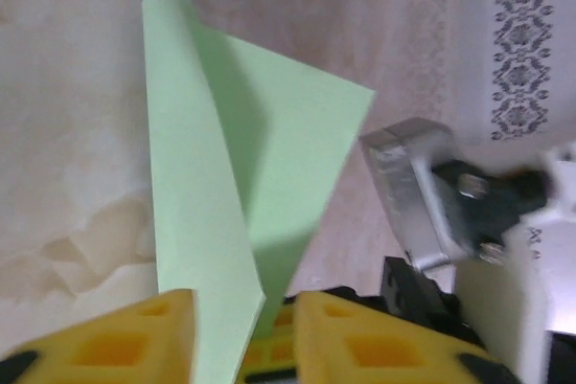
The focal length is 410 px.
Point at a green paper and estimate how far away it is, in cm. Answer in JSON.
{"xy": [204, 253], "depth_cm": 12.3}
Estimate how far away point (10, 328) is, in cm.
11.7
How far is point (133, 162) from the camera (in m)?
0.148
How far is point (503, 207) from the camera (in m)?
0.102
